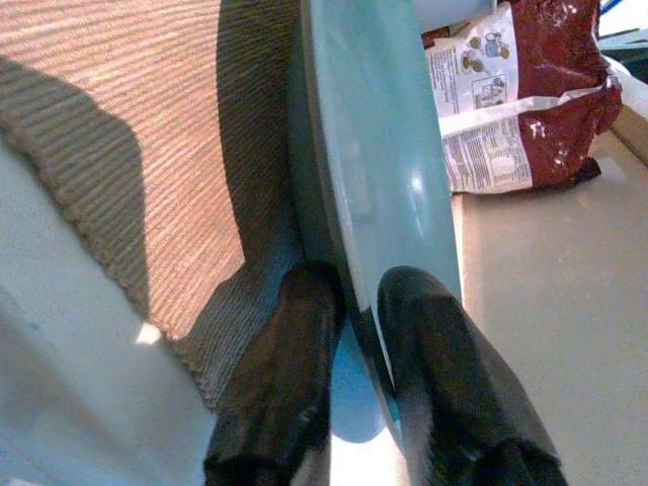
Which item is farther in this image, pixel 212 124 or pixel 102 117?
pixel 212 124

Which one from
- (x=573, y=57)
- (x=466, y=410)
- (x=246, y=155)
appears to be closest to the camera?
(x=466, y=410)

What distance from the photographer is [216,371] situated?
9.2 centimetres

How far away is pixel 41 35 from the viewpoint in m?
0.06

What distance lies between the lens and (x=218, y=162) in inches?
3.95

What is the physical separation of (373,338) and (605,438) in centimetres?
20.1

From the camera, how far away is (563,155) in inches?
14.42

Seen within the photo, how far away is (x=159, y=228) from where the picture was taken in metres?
0.08

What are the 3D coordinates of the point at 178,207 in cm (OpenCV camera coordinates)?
(-3.1, -0.7, 8.6)

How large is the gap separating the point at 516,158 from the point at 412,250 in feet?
0.64

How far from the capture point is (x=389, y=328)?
3.32 inches

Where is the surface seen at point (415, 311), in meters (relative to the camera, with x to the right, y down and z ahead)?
(0.016, 0.013, 0.075)

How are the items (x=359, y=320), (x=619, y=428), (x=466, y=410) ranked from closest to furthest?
(x=466, y=410) < (x=359, y=320) < (x=619, y=428)

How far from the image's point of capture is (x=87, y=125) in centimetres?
6.8

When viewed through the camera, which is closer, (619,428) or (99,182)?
(99,182)

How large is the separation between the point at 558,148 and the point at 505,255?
0.11 meters

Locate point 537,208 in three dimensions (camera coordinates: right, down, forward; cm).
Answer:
(20.1, -3.2, 38.8)

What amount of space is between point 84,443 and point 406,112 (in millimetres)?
221

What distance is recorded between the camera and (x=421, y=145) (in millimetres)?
257

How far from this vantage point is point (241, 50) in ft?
0.36

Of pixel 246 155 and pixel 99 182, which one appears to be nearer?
pixel 99 182

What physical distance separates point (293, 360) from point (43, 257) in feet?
0.14

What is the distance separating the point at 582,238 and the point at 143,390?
0.36 metres
